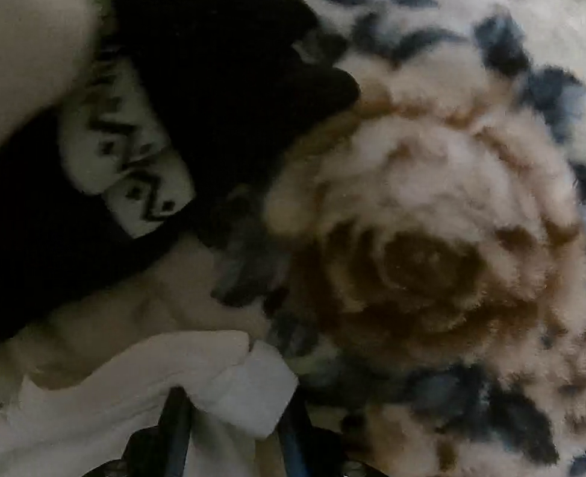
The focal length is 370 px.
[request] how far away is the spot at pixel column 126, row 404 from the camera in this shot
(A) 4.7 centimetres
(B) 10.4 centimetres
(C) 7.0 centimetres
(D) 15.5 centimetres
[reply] (B) 10.4 centimetres
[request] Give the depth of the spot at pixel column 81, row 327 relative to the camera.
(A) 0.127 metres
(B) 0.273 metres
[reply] (A) 0.127 metres
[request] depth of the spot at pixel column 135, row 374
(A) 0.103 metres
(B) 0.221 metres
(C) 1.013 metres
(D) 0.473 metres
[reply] (A) 0.103 metres
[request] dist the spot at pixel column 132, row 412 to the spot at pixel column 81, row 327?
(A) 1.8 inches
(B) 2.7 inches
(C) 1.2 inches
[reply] (A) 1.8 inches
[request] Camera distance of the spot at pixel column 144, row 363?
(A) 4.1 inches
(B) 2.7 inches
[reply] (A) 4.1 inches
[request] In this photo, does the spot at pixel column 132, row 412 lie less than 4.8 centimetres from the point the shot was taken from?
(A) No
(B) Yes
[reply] (A) No
